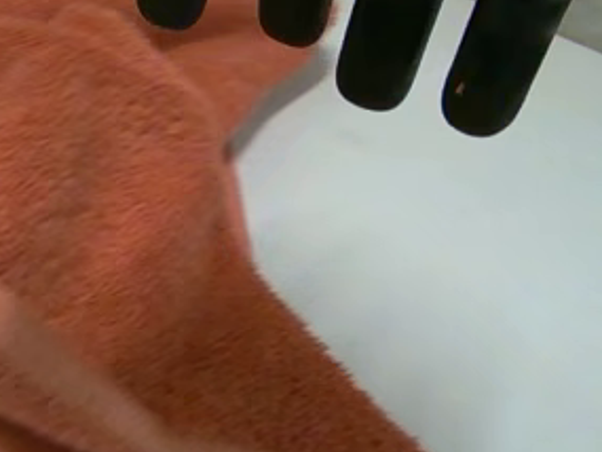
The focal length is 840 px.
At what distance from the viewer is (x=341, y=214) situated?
17.34 inches

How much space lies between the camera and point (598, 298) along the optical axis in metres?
0.447

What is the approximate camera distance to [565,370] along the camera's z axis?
40.2 centimetres

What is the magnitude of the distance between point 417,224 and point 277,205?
75 mm

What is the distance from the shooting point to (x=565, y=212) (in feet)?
1.623

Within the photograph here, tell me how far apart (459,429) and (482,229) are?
0.439 feet

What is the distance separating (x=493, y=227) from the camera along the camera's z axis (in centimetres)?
46.7

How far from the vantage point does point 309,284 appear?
1.309ft

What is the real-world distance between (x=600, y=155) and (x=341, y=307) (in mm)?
242

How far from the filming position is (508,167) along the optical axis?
512mm

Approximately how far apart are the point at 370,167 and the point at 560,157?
0.134 metres

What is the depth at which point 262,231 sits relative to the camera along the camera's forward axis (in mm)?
416

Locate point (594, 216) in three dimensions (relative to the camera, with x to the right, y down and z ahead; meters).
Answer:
(0.164, -0.005, 0.499)

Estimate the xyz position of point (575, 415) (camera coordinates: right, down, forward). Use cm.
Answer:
(11.8, 8.2, 38.4)
